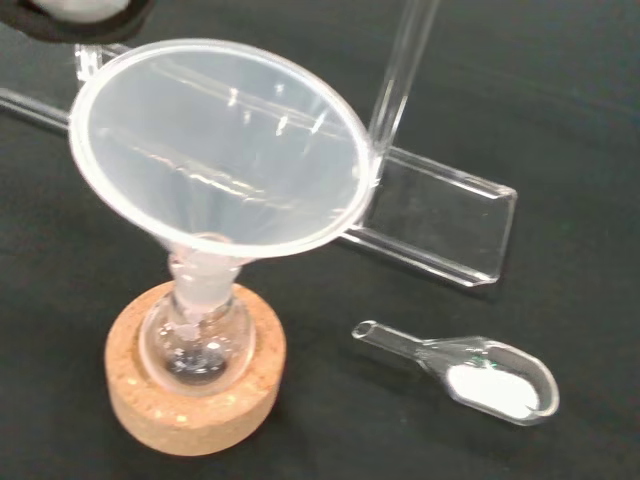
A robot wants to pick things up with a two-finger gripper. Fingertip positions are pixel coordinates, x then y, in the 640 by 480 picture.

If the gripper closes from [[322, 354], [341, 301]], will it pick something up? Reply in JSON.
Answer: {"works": false, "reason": "misses"}

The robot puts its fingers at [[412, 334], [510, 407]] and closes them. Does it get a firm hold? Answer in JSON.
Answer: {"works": false, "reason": "slips"}

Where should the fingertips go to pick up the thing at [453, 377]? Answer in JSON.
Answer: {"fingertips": [[451, 420], [466, 326]]}

